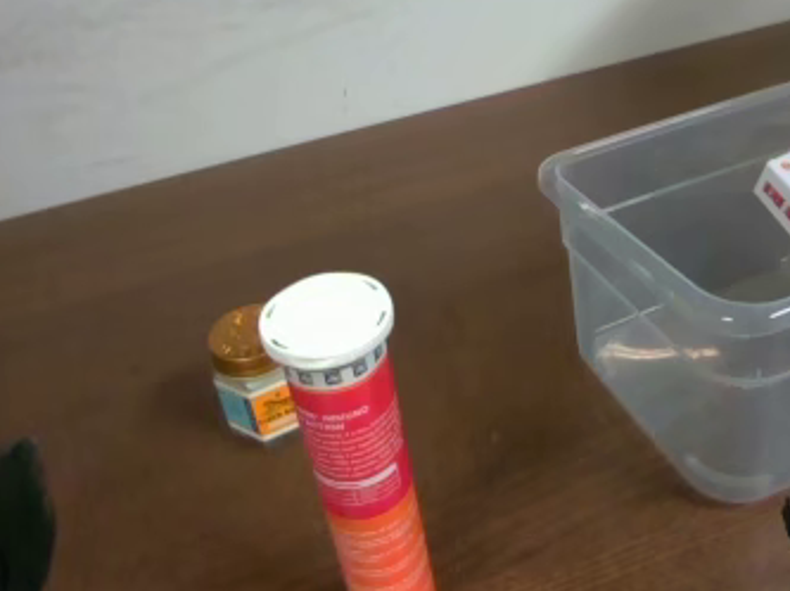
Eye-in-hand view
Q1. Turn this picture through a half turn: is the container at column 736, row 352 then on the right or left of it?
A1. Left.

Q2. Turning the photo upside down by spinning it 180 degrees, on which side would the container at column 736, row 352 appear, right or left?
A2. Left.

